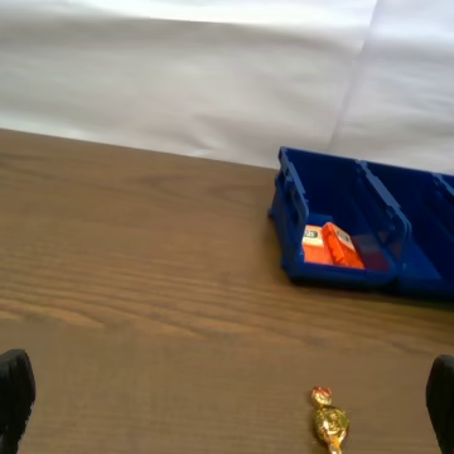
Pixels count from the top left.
> In your own frame, how far and which ways do you need to move to touch the gold candy at <329, 416>? (in cm) Return JSON. Use signs: + is right and down and forward.
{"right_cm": 6.4, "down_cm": 15.7, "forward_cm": 11.8}
